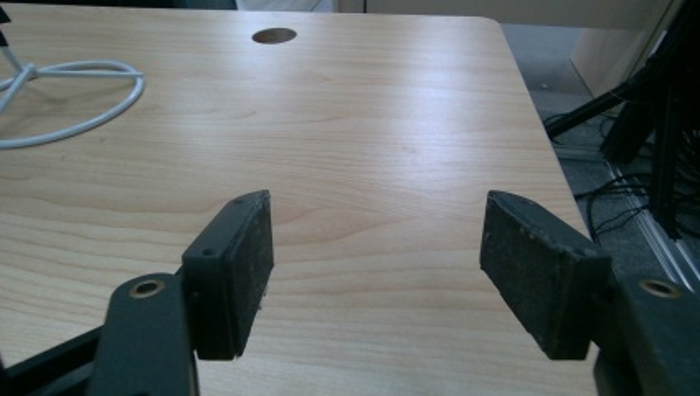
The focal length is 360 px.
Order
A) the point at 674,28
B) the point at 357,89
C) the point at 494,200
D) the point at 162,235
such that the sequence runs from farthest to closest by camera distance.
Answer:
the point at 674,28
the point at 357,89
the point at 162,235
the point at 494,200

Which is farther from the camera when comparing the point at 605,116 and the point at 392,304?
the point at 605,116

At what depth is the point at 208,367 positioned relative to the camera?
14.4cm

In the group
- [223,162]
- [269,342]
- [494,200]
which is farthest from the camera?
[223,162]

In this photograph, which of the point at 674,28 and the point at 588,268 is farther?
the point at 674,28

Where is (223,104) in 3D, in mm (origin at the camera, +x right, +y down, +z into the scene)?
(-102, -76, 291)

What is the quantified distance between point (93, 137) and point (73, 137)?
0.049 ft

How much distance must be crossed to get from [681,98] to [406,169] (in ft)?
4.057

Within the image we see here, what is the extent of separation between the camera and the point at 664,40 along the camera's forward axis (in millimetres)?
1013

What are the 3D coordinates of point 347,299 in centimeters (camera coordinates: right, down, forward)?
(-0.1, 4.7, 16.4)

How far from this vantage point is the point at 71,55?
0.371 meters

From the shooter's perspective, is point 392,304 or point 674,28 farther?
point 674,28

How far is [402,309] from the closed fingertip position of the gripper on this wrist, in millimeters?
66

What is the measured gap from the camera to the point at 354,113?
0.913 feet

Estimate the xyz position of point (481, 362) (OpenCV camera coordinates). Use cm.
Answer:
(5.3, 6.6, 14.3)

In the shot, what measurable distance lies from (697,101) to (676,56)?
156 mm

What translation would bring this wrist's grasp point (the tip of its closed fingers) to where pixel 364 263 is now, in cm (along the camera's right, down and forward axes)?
(-0.1, 2.6, 6.6)

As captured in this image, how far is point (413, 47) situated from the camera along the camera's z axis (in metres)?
0.368

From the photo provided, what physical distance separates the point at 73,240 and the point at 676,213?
1.360 meters

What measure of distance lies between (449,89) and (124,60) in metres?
0.320

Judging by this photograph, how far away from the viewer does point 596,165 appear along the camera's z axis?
4.143ft

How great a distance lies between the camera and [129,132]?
26.5 centimetres

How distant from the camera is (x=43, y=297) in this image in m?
0.167

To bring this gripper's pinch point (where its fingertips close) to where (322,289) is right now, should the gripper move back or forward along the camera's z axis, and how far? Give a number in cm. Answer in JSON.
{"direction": "forward", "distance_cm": 5.6}

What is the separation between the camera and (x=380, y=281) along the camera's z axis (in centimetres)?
17.1

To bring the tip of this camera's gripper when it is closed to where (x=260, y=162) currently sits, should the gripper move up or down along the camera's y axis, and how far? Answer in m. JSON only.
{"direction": "up", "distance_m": 0.030}
